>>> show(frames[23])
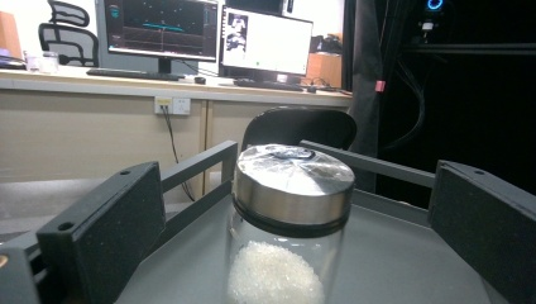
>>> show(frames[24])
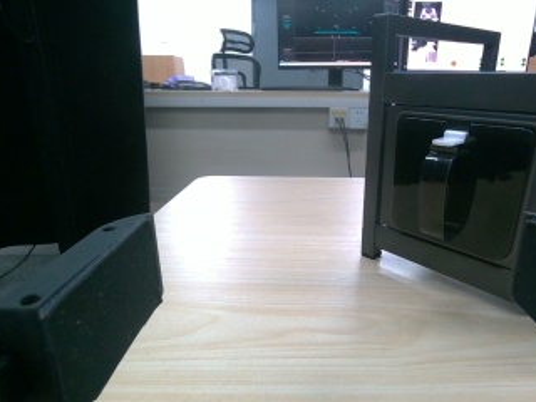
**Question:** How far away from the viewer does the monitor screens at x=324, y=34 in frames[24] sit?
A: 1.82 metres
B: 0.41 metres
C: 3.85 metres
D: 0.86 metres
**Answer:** A: 1.82 metres

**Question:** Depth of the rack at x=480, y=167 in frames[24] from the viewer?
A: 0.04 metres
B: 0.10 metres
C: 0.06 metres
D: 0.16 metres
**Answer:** D: 0.16 metres

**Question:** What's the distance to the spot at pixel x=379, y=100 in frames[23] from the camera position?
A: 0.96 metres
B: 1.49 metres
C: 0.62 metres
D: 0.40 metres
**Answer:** B: 1.49 metres

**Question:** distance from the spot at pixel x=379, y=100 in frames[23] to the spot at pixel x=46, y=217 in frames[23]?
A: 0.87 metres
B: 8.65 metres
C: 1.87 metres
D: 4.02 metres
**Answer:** C: 1.87 metres

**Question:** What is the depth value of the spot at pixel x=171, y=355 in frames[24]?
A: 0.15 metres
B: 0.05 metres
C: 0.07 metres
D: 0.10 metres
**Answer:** A: 0.15 metres

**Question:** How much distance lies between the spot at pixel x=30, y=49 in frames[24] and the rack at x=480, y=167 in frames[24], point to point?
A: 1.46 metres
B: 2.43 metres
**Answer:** A: 1.46 metres

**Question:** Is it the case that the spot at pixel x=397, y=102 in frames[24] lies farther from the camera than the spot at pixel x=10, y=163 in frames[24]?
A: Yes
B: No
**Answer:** B: No

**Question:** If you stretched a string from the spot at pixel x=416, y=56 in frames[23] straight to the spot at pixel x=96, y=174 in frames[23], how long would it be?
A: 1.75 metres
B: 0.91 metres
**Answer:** A: 1.75 metres

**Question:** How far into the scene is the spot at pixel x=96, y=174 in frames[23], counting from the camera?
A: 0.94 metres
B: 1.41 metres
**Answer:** B: 1.41 metres

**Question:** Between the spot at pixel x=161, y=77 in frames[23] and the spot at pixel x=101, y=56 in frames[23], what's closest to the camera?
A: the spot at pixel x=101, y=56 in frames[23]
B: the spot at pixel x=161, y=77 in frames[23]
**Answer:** B: the spot at pixel x=161, y=77 in frames[23]

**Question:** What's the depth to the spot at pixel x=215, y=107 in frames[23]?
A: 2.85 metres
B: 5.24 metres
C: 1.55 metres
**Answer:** C: 1.55 metres

